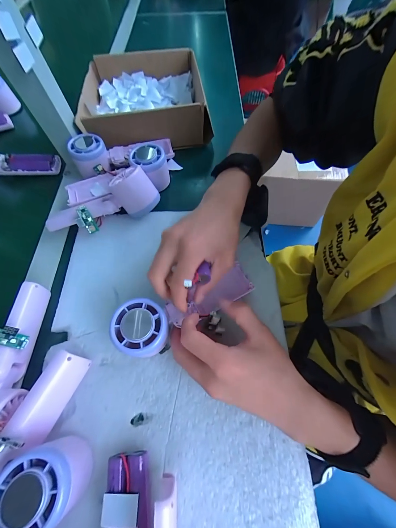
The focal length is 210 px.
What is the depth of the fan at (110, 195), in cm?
31.8
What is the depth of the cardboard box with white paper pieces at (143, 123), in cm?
41.3
